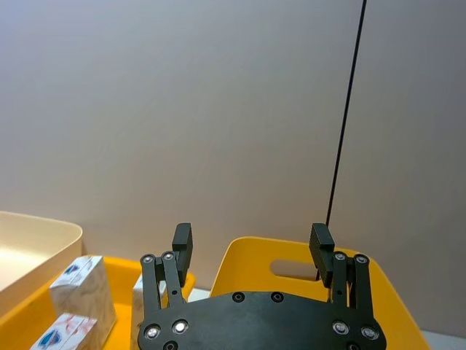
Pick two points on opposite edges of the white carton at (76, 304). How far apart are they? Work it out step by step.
Actual span: about 6.9 cm
Edge pixels: (55, 309), (110, 297)
Apparent span = sqrt((110 - 55)^2 + (309 - 297)^2) = 56 px
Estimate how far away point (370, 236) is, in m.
0.409
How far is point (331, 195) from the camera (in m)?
0.408
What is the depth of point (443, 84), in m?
0.343
